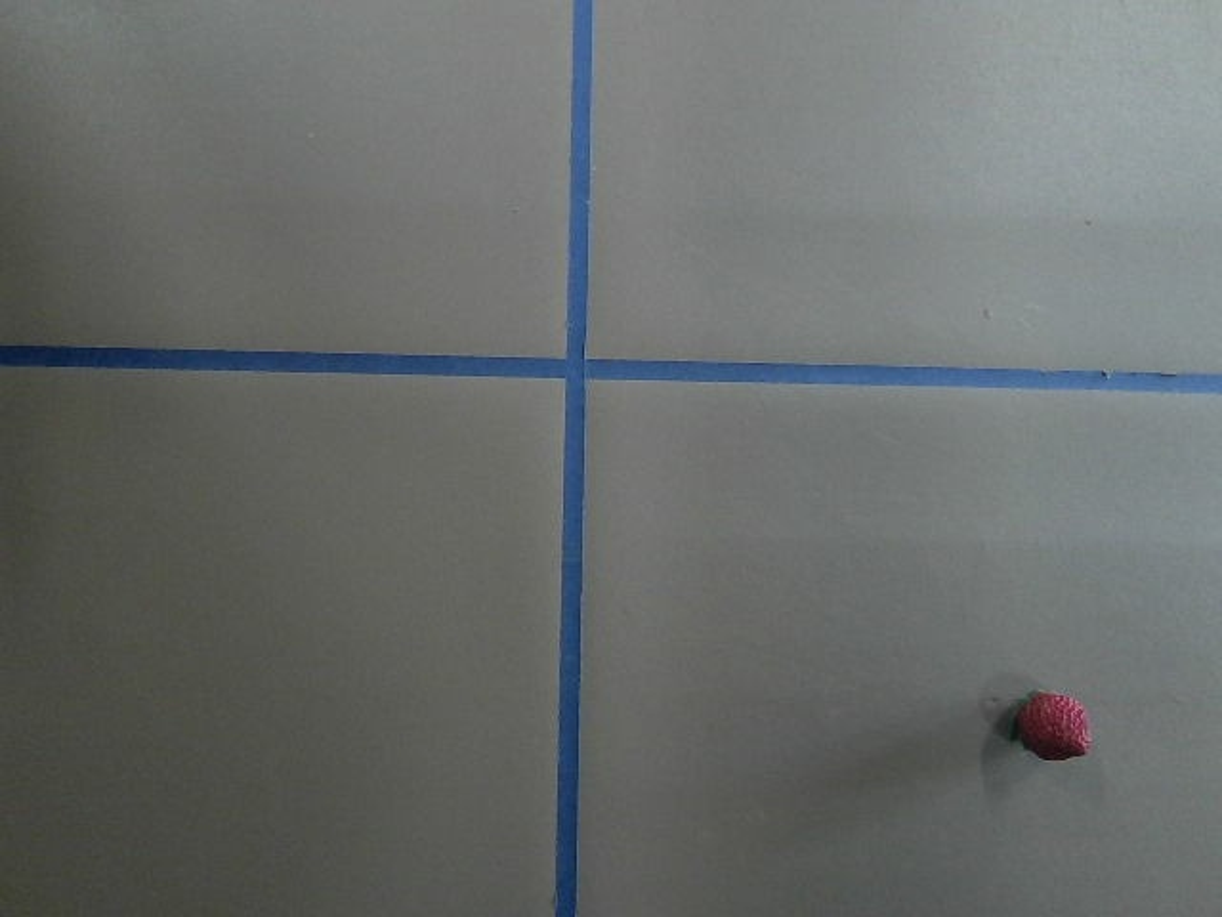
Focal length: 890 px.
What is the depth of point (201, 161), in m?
0.437
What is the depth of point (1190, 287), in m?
0.451
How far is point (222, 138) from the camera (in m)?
0.438
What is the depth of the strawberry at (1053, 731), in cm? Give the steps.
Real size ≈ 2.9 cm
Endpoints: (1053, 694), (1053, 759)
Size in pixels = 759 − 694 = 65 px
Depth = focal length × real size ÷ size in pixels = 890 × 2.9 ÷ 65 = 39.7 cm
